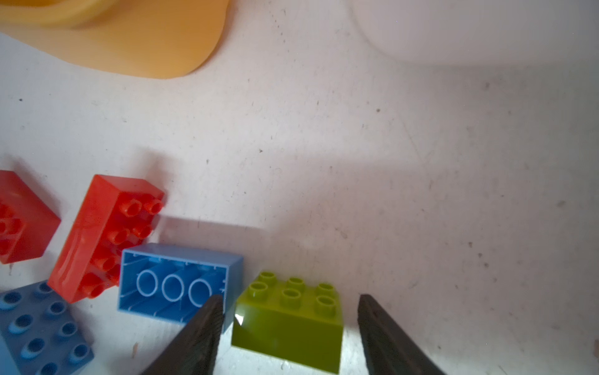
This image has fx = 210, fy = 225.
Suppose the white container located at x=429, y=32 gets bumped rightward in the photo. Does that move it toward the centre?
=> No.
When a scanner sweeps this picture from top to bottom, does it reach the blue studded plastic brick located at x=44, y=347 later than the red lego located at x=121, y=205?
=> Yes.
